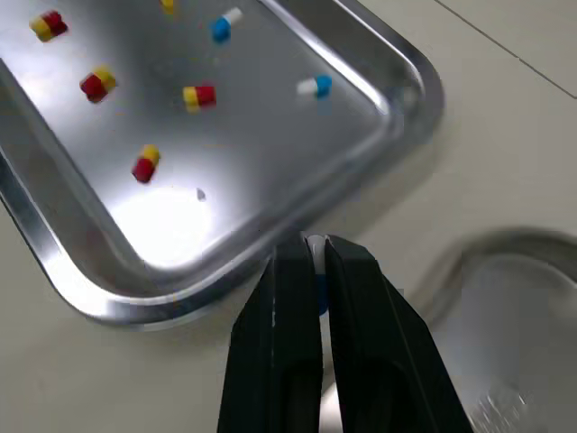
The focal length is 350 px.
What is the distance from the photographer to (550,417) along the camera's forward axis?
146mm

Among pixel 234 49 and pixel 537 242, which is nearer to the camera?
pixel 537 242

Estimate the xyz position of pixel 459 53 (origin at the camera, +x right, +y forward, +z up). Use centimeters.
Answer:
(11.7, 23.9, 11.3)

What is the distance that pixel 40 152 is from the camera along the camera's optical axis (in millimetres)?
176

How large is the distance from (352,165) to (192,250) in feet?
0.310

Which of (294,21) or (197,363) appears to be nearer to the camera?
(197,363)

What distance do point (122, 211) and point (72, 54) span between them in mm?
115

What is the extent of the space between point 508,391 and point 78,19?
31.5 cm

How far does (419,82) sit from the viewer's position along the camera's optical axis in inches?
7.51

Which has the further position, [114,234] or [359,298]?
[114,234]

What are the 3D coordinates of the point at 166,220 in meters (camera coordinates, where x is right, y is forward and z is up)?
(-0.060, 0.173, -0.001)

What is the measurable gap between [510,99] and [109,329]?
26.2 centimetres

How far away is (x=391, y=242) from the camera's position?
174mm

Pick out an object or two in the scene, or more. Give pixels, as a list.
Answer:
- blue-white capsule (315,242)

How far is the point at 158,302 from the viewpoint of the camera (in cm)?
13.9

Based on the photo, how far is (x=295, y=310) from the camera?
6.6 cm

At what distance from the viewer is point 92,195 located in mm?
176

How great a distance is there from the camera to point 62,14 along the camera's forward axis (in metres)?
0.225
